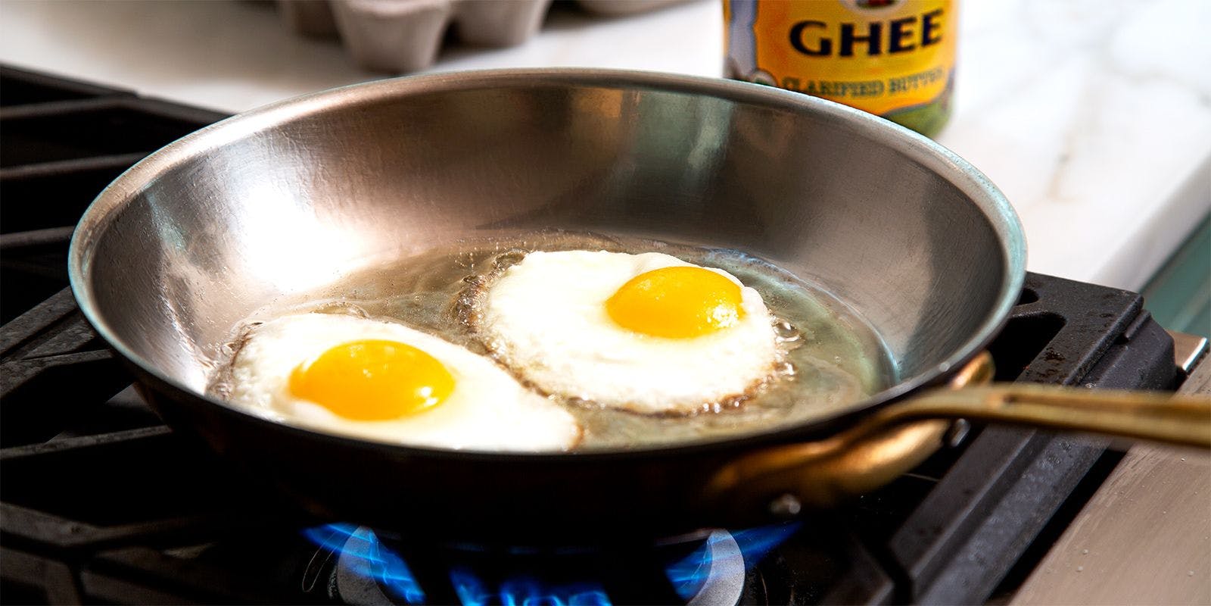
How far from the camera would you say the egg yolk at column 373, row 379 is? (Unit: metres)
roughly 0.460 metres
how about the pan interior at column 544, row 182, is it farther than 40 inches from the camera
no
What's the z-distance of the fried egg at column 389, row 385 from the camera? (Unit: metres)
roughly 0.461 metres
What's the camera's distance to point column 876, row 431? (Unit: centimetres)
roughly 39.2 centimetres
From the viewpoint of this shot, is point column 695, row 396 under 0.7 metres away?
yes
